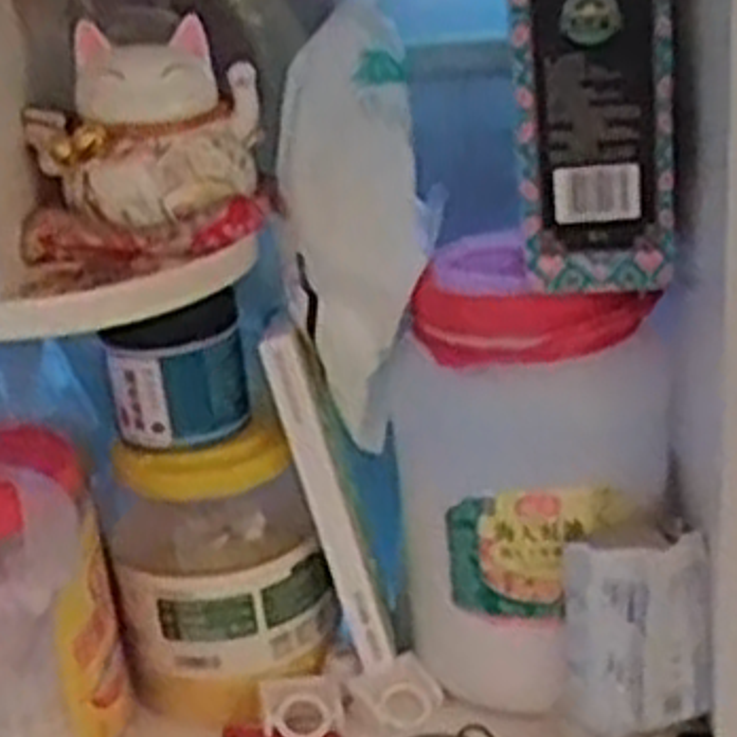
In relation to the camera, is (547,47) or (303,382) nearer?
(547,47)

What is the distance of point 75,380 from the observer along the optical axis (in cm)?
88.3

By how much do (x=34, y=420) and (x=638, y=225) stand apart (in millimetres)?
370

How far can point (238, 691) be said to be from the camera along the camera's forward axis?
34.98 inches

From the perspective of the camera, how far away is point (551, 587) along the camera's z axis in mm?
826

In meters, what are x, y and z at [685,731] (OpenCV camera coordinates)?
(0.191, 0.219, 0.830)

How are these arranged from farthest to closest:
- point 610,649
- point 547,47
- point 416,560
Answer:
1. point 416,560
2. point 610,649
3. point 547,47

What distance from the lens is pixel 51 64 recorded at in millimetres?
795

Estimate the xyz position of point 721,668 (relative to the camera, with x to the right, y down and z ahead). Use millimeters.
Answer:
(215, 183, 838)

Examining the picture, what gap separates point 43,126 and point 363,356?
0.729 ft

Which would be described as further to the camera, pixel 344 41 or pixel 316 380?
pixel 316 380

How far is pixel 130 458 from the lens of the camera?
33.99 inches

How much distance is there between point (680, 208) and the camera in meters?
0.785

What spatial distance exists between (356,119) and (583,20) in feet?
0.446

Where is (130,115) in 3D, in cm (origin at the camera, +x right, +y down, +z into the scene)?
(-12.4, -13.2, 75.4)

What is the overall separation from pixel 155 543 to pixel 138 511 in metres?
0.022

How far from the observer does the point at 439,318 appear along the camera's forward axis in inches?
32.05

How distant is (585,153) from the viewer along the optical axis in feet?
2.447

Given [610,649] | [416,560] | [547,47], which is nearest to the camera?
[547,47]

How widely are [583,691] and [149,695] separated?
28.8 centimetres

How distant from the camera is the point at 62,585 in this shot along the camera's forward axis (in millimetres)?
790

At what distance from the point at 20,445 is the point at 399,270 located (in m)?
0.242

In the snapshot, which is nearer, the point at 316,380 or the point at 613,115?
the point at 613,115
